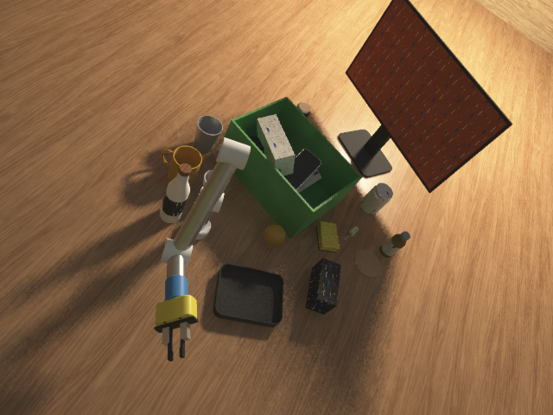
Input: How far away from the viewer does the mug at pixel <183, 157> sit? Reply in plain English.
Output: The image puts the mug at pixel <183, 157> at a depth of 1.31 m.
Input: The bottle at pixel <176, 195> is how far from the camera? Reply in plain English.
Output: The range from the camera to the bottle at pixel <176, 195> is 1.11 m.
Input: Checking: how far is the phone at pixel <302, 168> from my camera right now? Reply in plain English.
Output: The camera is separated from the phone at pixel <302, 168> by 1.35 m.
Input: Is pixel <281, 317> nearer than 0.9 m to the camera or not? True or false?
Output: false
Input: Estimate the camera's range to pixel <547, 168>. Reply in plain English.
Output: From where the picture was taken, pixel <547, 168> is about 2.19 m away.
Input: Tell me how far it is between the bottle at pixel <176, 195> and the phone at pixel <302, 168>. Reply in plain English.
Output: The bottle at pixel <176, 195> and the phone at pixel <302, 168> sit about 0.43 m from each other.
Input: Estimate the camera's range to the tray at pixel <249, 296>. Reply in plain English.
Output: The tray at pixel <249, 296> lies at roughly 1.19 m from the camera.
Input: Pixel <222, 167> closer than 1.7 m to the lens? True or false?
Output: true
